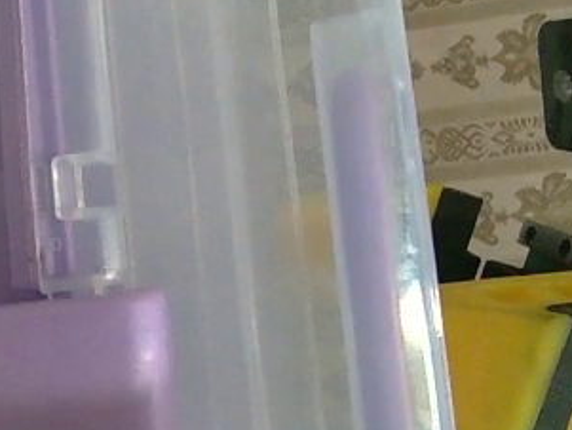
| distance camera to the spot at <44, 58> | 4.1 inches |
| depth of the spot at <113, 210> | 4.2 inches |
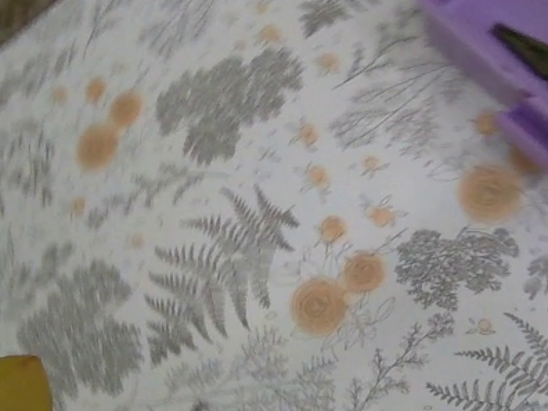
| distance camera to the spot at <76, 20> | 20.2 inches |
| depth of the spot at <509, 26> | 15.3 inches |
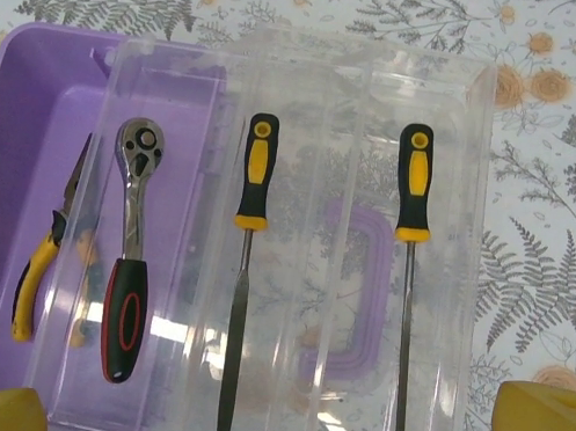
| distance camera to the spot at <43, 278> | 12.7 inches |
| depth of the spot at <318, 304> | 13.0 inches |
